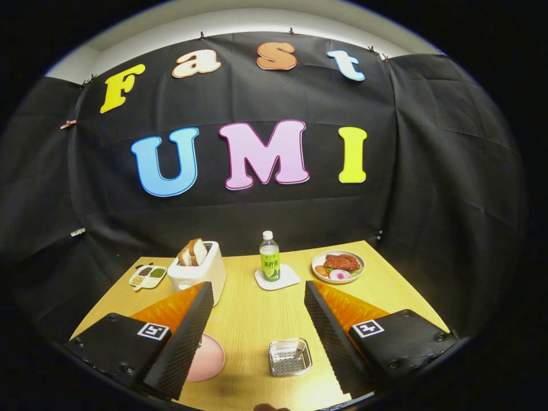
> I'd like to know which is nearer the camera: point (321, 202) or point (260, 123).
Point (260, 123)
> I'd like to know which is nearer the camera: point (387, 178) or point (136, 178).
Point (136, 178)
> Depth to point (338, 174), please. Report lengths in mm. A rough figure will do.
755 millimeters
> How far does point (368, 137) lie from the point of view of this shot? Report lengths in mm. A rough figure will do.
723 millimeters
